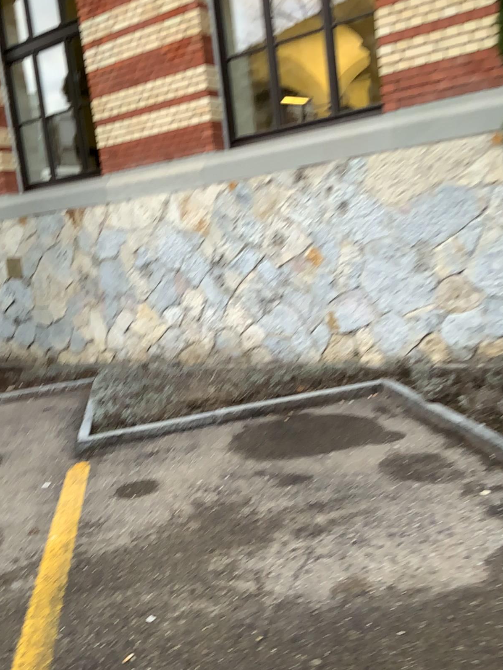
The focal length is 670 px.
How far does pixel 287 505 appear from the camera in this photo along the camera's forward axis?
332 centimetres

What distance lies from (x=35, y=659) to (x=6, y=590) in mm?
635

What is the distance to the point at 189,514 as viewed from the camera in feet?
11.1

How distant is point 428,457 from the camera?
11.9 feet

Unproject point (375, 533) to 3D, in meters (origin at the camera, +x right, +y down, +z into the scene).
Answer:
(0.53, 0.85, 2.88)

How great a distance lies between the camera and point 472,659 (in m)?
2.03

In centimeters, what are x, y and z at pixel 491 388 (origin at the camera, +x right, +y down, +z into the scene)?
(140, 31, 392)

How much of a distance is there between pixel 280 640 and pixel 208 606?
38 centimetres

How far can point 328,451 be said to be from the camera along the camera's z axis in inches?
156

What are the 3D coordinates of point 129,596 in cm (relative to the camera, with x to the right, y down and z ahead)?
(-49, 105, 268)

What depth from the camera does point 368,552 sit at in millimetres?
2736

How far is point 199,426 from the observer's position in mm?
4774

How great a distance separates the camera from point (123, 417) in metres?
4.91

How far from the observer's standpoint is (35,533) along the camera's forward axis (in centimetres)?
345

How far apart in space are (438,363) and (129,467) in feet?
7.38

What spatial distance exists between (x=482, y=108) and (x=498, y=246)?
3.54 ft

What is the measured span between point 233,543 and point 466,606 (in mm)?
1071
